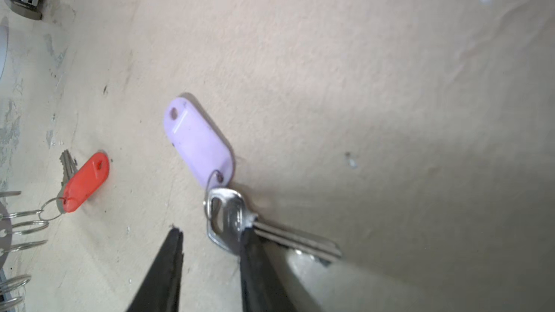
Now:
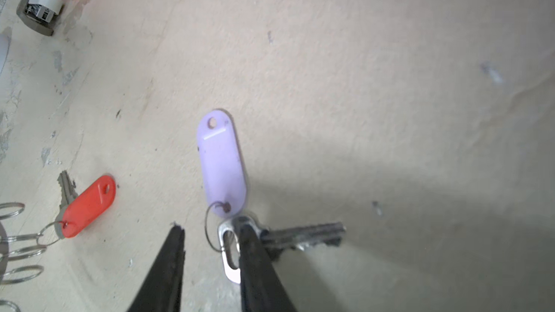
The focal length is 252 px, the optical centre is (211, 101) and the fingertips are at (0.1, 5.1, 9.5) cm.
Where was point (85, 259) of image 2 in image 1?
[91, 229]
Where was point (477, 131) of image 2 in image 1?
[459, 62]
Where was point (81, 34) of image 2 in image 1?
[65, 13]
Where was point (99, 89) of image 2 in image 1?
[87, 67]
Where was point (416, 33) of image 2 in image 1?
out of view
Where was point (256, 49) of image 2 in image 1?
[225, 2]
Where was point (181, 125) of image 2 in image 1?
[160, 94]
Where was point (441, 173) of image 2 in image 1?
[417, 115]
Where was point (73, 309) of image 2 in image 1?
[87, 273]
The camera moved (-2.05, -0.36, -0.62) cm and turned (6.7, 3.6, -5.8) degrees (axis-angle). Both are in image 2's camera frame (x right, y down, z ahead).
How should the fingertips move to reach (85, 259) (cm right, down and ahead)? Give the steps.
Match in image 1: (91, 229)
Lens distortion: small
Without the rotation = (91, 229) rotated by (-6.7, -3.6, 5.8) degrees = (46, 259)
Disparity in x = 46 - 85 = -39 px
Pixels from centre = 46 - 211 = -165 px
Depth = (focal length * move right - pixels from centre * move ahead) / disparity = (252 * (-2.05) - (-165) * (-0.62)) / (-39) = (-516.6 - 102.3) / (-39) = -618.9 / (-39) = 15.9 cm
Right of the camera ≈ -7.9 cm
Down from the camera ≈ 9.3 cm
Offset = (right, down, depth) - fingertips = (-7.9, 9.3, 15.9) - (0.1, 5.1, 9.5) = (-8.0, 4.2, 6.4) cm
Would the fingertips close on that exact spot? no
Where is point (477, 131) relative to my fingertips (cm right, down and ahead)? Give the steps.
Match in image 1: (459, 62)
Lens distortion: small
Without the rotation = (459, 62) rotated by (-6.7, -3.6, 5.8) degrees = (429, 116)
Disparity in x = 429 - 477 = -48 px
Pixels from centre = 429 - 211 = 218 px
Depth = (focal length * move right - pixels from centre * move ahead) / disparity = (252 * (-2.05) - 218 * (-0.62)) / (-48) = (-516.6 - (-135.16)) / (-48) = -381.44 / (-48) = 7.9 cm
Right of the camera = (x - centre x) * depth / focal length = (477 - 211) * 7.9 / 252 = 8.3 cm
Down from the camera = (y - centre y) * depth / focal length = (131 - 101) * 7.9 / 252 = 0.9 cm
Offset = (right, down, depth) - fingertips = (8.3, 0.9, 7.9) - (0.1, 5.1, 9.5) = (8.2, -4.2, -1.6) cm
Would the fingertips close on that exact spot? no
